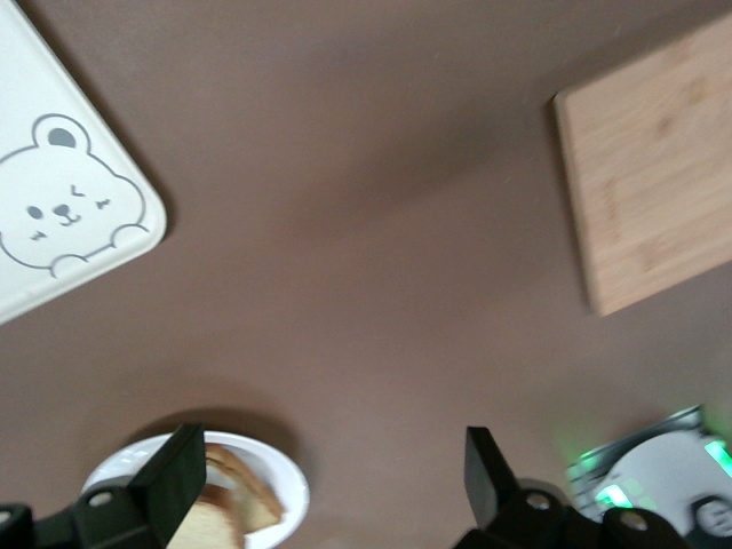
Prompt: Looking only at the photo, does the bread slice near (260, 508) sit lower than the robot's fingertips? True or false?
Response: true

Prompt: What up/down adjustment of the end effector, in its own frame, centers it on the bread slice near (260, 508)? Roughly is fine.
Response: 9 in down

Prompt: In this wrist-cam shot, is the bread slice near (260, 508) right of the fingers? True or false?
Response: false

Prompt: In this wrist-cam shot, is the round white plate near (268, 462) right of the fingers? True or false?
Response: false

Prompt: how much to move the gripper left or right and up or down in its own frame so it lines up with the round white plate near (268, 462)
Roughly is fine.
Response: 4 in left and 7 in down

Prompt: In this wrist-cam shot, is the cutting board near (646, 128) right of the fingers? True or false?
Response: true

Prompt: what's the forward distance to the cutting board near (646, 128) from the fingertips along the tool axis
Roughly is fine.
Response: 9 in

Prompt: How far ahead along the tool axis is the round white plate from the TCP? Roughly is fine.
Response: 11 in

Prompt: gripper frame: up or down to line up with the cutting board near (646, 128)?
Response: up

